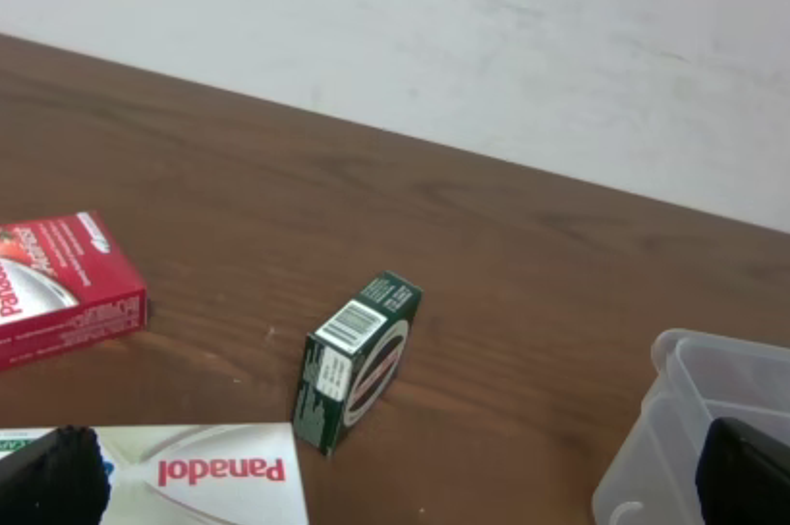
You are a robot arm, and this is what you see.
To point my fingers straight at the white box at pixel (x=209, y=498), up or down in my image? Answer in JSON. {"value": "down"}
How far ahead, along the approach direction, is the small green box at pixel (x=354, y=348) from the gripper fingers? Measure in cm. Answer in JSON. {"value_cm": 14.1}
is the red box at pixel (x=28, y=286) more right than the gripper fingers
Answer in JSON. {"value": false}
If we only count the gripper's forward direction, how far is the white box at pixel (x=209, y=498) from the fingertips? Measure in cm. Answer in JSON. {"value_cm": 9.1}
